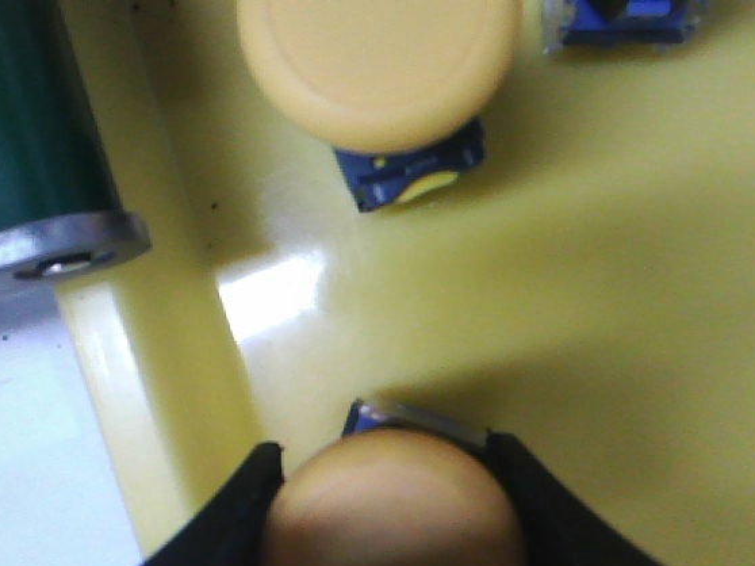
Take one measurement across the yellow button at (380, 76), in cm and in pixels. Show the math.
Physical size ≈ 3.3 cm
Edge pixels: (255, 76), (502, 76)
Apparent size = 502 − 255 = 247 px
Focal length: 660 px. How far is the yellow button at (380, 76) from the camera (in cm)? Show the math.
Depth = focal length × physical size ÷ apparent size = 660 × 3.3 ÷ 247 = 8.8 cm
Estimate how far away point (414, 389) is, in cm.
16.5
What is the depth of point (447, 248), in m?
0.164
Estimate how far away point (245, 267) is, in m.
0.166
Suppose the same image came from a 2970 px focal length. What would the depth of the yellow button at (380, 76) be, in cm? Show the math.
Depth = focal length × physical size ÷ apparent size = 2970 × 3.3 ÷ 247 = 39.7 cm
